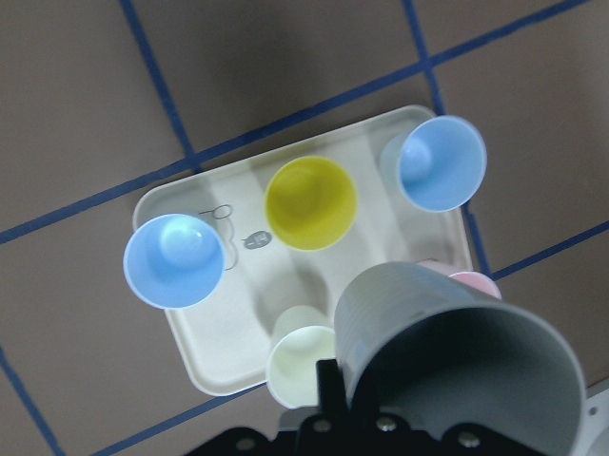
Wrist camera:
delta depth the point at (209, 108) vs the point at (442, 341)?
A: 19.1 centimeters
B: 34.0 centimeters
C: 60.6 centimeters
A: 19.1 centimeters
Estimate depth: the point at (138, 114).
A: 81.6 centimeters
B: 39.6 centimeters
C: 19.3 centimeters
B: 39.6 centimeters
Work out how far the point at (343, 79) is from the camera's viewpoint.
A: 335.7 centimeters
B: 83.9 centimeters
C: 42.0 centimeters
D: 167.9 centimeters
C: 42.0 centimeters
Compute the norm of the vector from the point at (516, 71) to the point at (209, 108).
A: 56.8 centimeters
B: 30.8 centimeters
B: 30.8 centimeters
